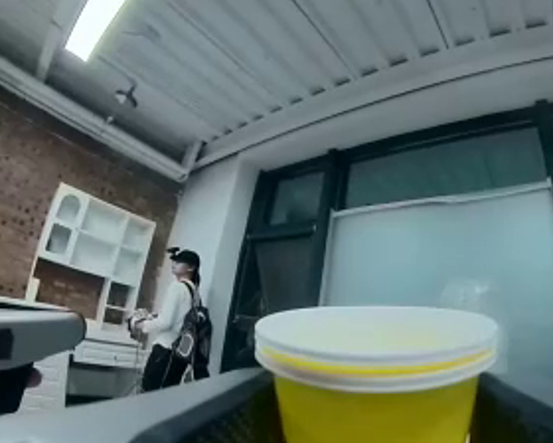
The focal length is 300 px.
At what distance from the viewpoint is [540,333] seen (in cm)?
106.7

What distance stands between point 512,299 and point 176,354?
2.175 metres

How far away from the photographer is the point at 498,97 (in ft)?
4.818

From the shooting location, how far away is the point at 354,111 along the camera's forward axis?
6.957 ft

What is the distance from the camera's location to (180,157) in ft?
12.410

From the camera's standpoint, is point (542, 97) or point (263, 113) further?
point (263, 113)

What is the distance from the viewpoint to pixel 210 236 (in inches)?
115.79

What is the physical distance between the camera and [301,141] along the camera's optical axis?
100.90 inches

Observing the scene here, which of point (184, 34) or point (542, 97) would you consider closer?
point (542, 97)

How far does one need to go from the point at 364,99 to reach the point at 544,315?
1.842 metres

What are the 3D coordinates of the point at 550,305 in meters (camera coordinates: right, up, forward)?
(1.370, -0.450, 1.070)

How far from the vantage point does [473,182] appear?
1699mm

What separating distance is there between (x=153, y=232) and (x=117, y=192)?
60.4 centimetres

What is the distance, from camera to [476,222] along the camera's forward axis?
1513 millimetres

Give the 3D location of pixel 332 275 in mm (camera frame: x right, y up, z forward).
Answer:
(405, -406, 2177)

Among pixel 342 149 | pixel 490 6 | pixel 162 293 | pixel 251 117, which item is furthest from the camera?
pixel 162 293

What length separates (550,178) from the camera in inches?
48.30

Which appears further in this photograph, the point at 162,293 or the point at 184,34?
the point at 162,293

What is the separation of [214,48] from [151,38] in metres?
0.522

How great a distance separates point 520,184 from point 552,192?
212 millimetres

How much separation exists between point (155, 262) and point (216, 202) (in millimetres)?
1064

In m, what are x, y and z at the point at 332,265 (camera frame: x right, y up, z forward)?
(0.411, -0.335, 2.208)

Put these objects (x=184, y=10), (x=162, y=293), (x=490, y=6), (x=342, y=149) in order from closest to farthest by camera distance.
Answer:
(x=490, y=6)
(x=184, y=10)
(x=342, y=149)
(x=162, y=293)
